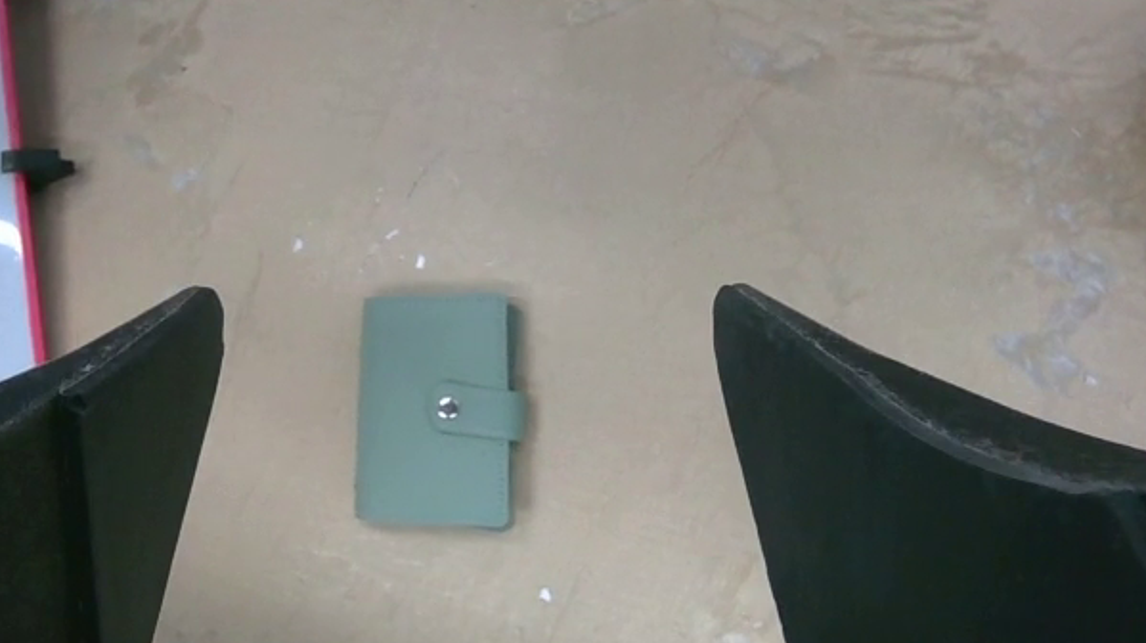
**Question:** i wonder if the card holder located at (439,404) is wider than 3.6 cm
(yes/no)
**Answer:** Yes.

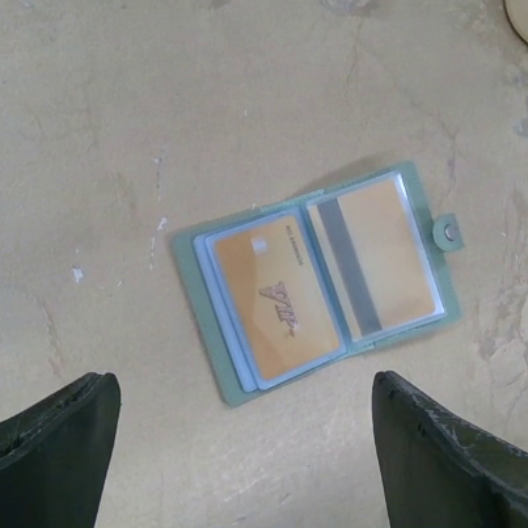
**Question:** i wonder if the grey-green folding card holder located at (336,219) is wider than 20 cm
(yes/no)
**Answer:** No.

